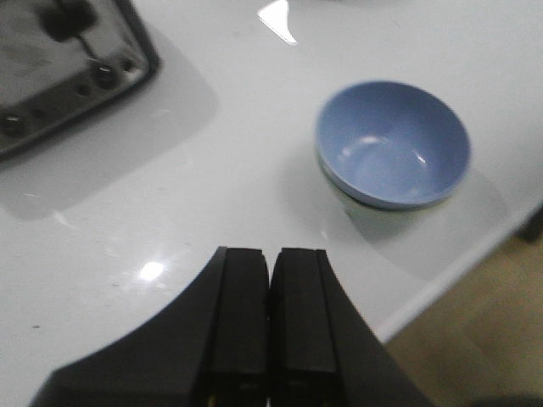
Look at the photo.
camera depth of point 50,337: 37.4 centimeters
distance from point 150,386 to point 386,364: 3.9 centimeters
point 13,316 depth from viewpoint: 38.9 centimeters
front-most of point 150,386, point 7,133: point 150,386
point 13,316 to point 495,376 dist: 104.8 centimeters
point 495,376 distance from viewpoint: 100.6 centimeters
